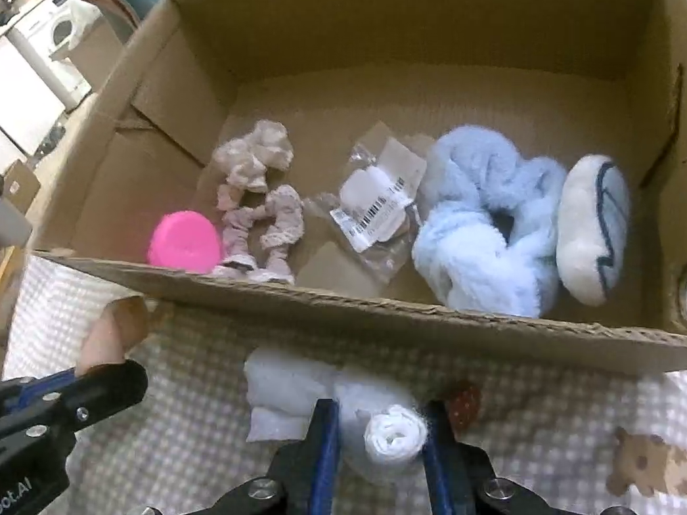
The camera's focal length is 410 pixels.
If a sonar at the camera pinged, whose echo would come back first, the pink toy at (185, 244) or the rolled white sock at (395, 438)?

The rolled white sock

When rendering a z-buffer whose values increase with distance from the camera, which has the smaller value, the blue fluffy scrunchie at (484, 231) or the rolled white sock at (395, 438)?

The rolled white sock

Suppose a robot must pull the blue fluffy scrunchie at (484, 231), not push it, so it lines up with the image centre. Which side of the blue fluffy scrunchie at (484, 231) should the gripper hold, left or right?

Left

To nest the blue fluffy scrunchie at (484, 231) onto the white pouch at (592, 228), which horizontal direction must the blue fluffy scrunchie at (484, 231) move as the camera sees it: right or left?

Right

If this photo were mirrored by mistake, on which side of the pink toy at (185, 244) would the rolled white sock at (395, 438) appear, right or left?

Left

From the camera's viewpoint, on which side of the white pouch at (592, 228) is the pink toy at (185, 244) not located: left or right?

Right

